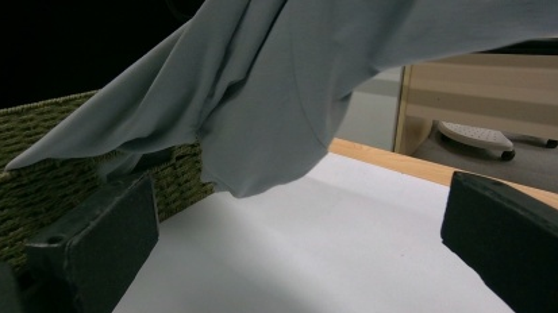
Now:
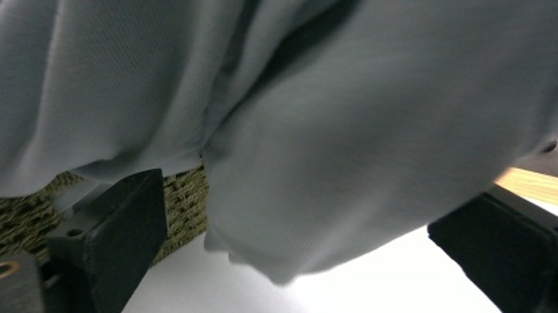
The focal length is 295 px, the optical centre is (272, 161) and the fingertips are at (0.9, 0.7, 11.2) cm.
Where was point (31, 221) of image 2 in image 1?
[84, 181]
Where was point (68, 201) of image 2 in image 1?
[106, 170]
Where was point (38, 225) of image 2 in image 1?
[87, 184]
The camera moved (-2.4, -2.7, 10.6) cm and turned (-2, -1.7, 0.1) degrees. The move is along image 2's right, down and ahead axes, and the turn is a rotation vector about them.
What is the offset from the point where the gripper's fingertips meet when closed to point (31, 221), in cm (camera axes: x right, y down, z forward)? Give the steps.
Match in image 1: (84, 181)
Lens distortion: small
With the camera's turn undone = (84, 181) rotated by (2, 1.7, -0.1) degrees = (96, 171)
Parallax in x = 96 − 31 = 65 px
Pixels from centre = 96 − 272 = -176 px
Depth = (focal length × move right − pixels from centre × move ahead) ÷ parallax = (295 × (-2.4) − (-176) × 10.6) ÷ 65 = (-708 − (-1865.6)) ÷ 65 = 1157.6 ÷ 65 = 17.8 cm
Right of the camera ≈ -14.7 cm
Down from the camera ≈ 3.7 cm
From the fingertips = (right, down, depth) − fingertips = (-14.7, 3.7, 17.8) − (0.9, 0.7, 11.2) = (-15.6, 3.0, 6.6) cm
Between the fingers? no
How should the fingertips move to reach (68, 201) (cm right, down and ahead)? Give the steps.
Match in image 1: (106, 170)
Lens distortion: small
With the camera's turn undone = (106, 170) rotated by (2, 1.7, -0.1) degrees = (117, 160)
Parallax in x = 117 − 68 = 49 px
Pixels from centre = 117 − 272 = -155 px
Depth = (focal length × move right − pixels from centre × move ahead) ÷ parallax = (295 × (-2.4) − (-155) × 10.6) ÷ 49 = (-708 − (-1643)) ÷ 49 = 935 ÷ 49 = 19.1 cm
Right of the camera ≈ -13.4 cm
Down from the camera ≈ 2.6 cm
From the fingertips = (right, down, depth) − fingertips = (-13.4, 2.6, 19.1) − (0.9, 0.7, 11.2) = (-14.3, 1.9, 7.9) cm
Between the fingers? no
